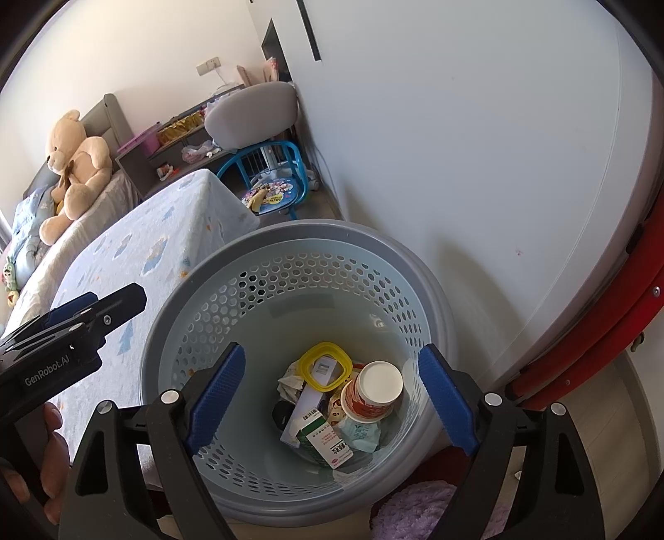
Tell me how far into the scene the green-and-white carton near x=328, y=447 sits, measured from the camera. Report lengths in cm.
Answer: 27.7 cm
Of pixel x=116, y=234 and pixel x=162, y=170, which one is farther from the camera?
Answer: pixel x=162, y=170
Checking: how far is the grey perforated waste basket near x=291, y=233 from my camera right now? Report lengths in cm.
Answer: 25.5 cm
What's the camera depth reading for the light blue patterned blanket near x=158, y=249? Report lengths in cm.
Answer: 35.1 cm
